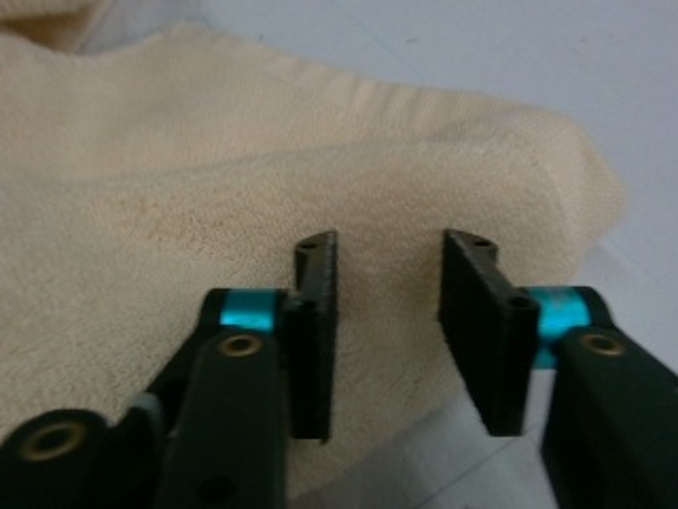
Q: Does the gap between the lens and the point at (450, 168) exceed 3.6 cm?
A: Yes
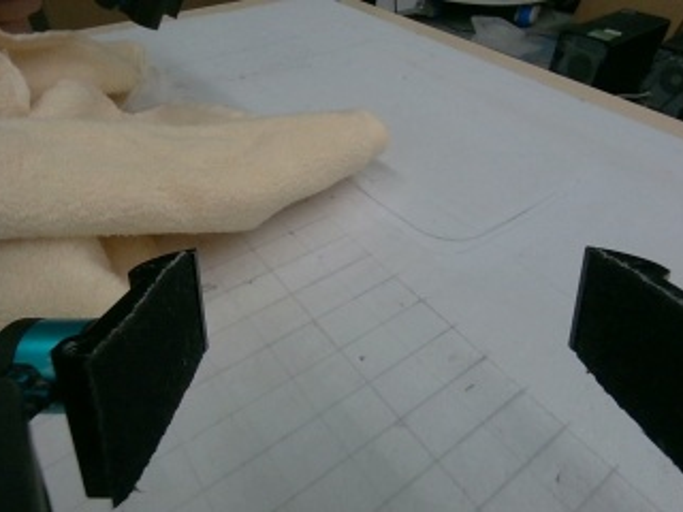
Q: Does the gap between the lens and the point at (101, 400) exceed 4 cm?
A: Yes
